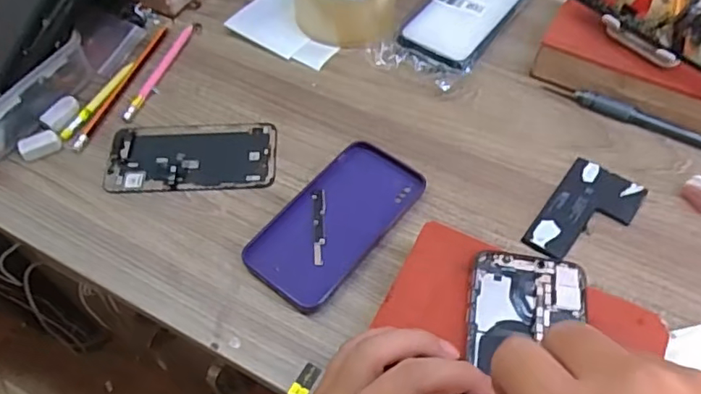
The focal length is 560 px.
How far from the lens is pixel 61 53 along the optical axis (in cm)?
47.4

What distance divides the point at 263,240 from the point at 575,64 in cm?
29.7

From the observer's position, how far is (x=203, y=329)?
0.377 meters

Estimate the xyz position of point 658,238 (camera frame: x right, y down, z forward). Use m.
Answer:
(0.226, 0.031, 0.419)

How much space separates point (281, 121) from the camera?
0.489 m

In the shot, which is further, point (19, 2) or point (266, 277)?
point (19, 2)

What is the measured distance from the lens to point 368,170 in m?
0.448

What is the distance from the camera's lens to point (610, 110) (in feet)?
1.577

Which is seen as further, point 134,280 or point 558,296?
point 134,280

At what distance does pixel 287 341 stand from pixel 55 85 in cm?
30.3

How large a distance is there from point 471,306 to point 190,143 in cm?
26.9

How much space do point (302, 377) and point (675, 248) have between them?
285 mm

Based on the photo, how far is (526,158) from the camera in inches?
18.21

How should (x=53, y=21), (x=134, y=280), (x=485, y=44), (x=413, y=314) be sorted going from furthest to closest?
(x=485, y=44), (x=53, y=21), (x=134, y=280), (x=413, y=314)

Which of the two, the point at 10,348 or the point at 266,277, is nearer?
the point at 266,277

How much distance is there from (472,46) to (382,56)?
8.2 centimetres

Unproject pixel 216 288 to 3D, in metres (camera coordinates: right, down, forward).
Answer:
(-0.097, 0.066, 0.398)

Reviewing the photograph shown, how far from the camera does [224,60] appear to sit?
528 millimetres

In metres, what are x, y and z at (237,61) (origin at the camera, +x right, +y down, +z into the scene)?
(-0.106, -0.125, 0.525)

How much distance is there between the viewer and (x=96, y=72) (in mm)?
524

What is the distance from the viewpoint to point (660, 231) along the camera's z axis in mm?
423

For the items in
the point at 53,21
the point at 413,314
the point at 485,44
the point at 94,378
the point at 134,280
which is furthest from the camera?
the point at 94,378

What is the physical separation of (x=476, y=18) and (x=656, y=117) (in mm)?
180
